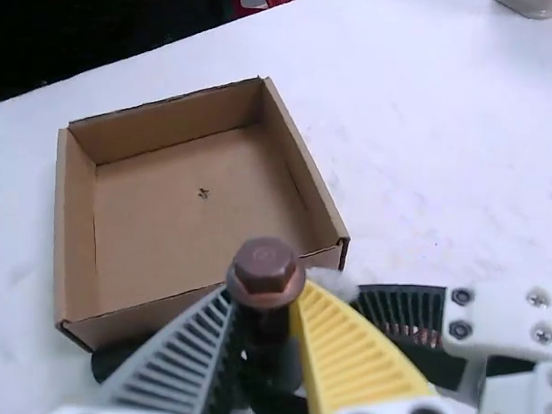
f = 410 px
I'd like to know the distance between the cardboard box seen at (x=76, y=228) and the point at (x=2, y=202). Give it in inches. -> 4.4 inches
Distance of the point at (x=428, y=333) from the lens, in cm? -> 12.5 centimetres
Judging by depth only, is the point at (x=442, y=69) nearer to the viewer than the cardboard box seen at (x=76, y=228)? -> Nope
